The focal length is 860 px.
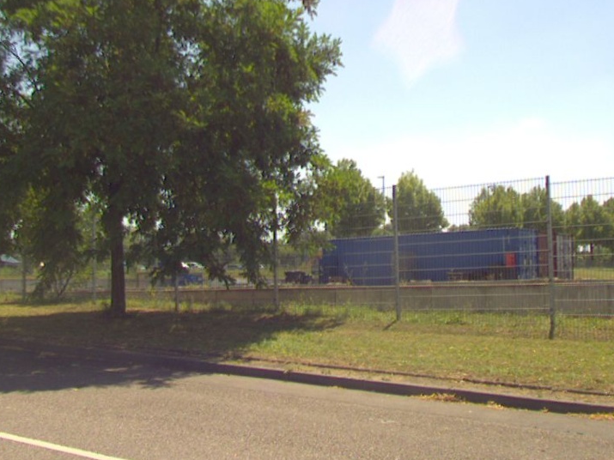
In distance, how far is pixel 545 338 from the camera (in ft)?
35.9

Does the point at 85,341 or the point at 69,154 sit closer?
the point at 69,154

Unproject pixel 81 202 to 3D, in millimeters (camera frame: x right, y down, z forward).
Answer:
(-3652, -433, 13699)

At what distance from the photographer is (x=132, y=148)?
1187cm

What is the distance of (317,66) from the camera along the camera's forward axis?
1597 centimetres

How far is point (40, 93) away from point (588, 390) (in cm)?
909

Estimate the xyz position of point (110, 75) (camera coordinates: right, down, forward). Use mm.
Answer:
(-2894, -2216, 12519)

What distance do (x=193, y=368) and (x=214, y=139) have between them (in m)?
3.95

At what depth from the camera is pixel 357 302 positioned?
15551 millimetres

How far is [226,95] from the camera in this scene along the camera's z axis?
12.5 metres

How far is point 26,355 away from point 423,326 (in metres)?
5.71

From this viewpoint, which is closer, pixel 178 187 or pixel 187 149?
pixel 187 149

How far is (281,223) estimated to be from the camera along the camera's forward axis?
1435 centimetres

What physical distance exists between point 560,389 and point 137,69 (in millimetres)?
7120

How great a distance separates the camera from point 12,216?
593 inches

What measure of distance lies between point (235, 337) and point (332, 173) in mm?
3428

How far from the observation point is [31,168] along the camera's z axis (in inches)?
471

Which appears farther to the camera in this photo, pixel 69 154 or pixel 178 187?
pixel 178 187

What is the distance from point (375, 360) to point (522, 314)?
14.9 ft

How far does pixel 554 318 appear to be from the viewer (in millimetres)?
12033

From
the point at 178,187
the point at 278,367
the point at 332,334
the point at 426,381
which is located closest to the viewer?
the point at 426,381

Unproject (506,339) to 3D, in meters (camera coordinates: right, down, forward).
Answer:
(2.53, 1.36, 11.01)

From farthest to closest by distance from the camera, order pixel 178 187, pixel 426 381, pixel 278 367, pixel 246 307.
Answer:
pixel 246 307 > pixel 178 187 > pixel 278 367 > pixel 426 381
